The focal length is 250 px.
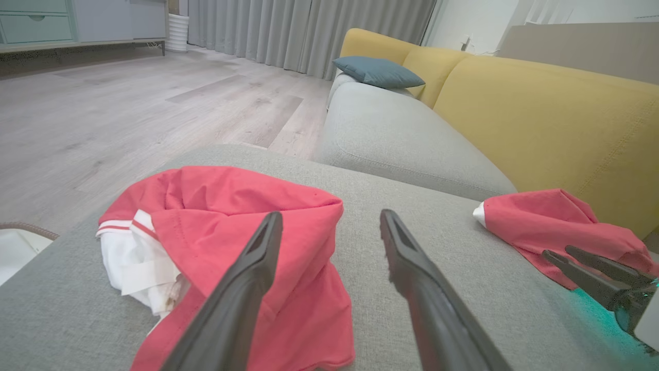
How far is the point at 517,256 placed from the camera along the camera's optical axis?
1.073 feet

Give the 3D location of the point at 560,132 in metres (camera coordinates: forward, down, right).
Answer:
(0.644, -0.171, 0.614)

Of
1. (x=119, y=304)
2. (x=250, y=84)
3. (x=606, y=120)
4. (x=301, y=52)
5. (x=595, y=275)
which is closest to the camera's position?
(x=119, y=304)

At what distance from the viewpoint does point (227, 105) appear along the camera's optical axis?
1649 millimetres

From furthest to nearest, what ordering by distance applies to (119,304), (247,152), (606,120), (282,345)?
(606,120)
(247,152)
(119,304)
(282,345)

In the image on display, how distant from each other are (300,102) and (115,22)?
57.85 inches

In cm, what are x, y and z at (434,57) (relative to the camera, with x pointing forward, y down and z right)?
(169.8, -95.0, 71.8)

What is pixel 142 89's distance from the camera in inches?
60.71

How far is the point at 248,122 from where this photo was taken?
1496 millimetres

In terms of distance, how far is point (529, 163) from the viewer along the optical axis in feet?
2.366

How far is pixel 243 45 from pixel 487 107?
328.8 cm

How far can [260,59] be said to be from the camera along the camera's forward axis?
10.895ft

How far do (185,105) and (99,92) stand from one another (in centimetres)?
44.9

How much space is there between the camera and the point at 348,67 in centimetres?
163.2

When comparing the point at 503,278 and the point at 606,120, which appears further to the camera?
the point at 606,120

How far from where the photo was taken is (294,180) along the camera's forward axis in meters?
0.369

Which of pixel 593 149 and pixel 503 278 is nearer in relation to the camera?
pixel 503 278

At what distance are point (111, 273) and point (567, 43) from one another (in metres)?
1.648

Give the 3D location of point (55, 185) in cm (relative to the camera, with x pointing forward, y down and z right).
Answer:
(72.3, -3.3, -83.1)

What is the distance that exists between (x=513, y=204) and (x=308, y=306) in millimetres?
349

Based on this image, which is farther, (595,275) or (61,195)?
(61,195)

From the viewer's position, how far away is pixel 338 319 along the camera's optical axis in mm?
172

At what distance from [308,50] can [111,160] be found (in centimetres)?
301.5
